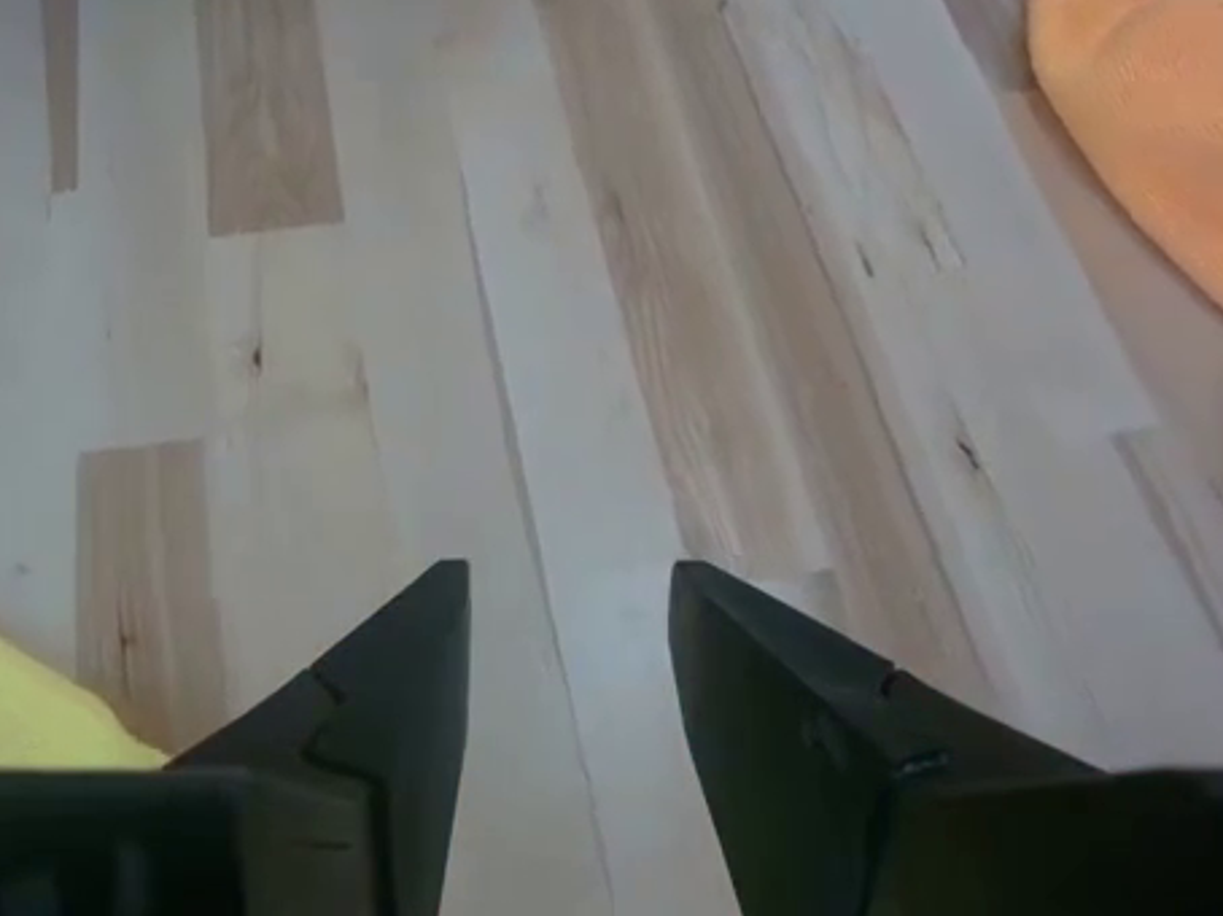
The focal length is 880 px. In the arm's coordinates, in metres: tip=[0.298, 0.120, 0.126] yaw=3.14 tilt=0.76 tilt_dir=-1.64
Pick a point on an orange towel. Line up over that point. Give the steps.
Orange towel: at (1205, 122)
Where the gripper would land: (492, 711)
Offset right in the image ≈ 0.249 m
Offset up in the image ≈ 0.196 m
Image right, in the arm's axes = (cos(yaw), sin(yaw)) = (cos(3.14), sin(3.14)) = (-1.000, 0.002)
Image up, in the arm's axes = (-sin(yaw), cos(yaw)) = (-0.002, -1.000)
Move = offset right · image right + offset up · image up = 0.249 · (-1.000, 0.002) + 0.196 · (-0.002, -1.000) = (-0.249, -0.196) m
Goal = tip + move = (0.298, 0.120) + (-0.249, -0.196) = (0.049, -0.076) m
Distance to move = √((-0.249)² + (-0.196)²) = 0.317 m
Lined up to begin with (within 0.02 m)? 0.317 ≥ 0.02, so no
